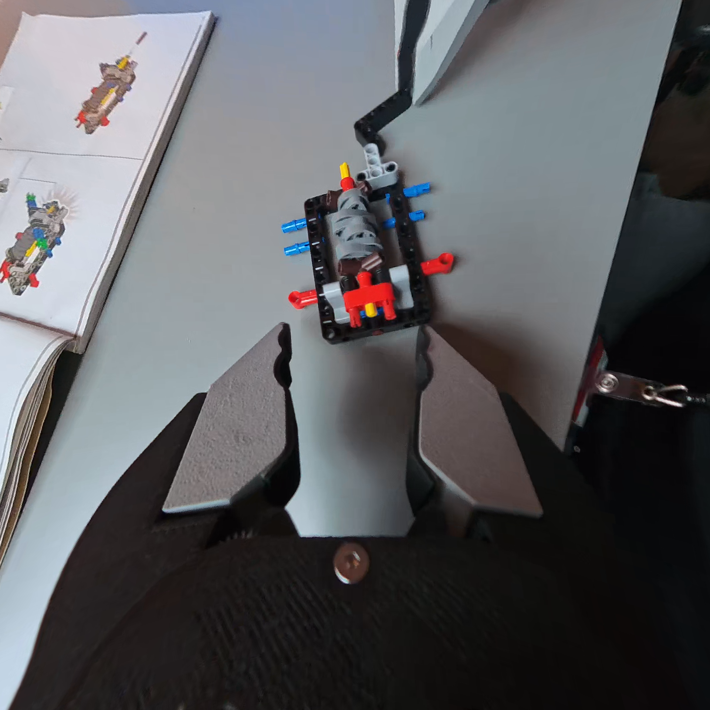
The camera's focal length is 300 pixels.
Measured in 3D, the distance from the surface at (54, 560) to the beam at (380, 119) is 0.31 metres.
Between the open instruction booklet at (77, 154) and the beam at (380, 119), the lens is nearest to the beam.
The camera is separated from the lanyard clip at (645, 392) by 0.15 metres.
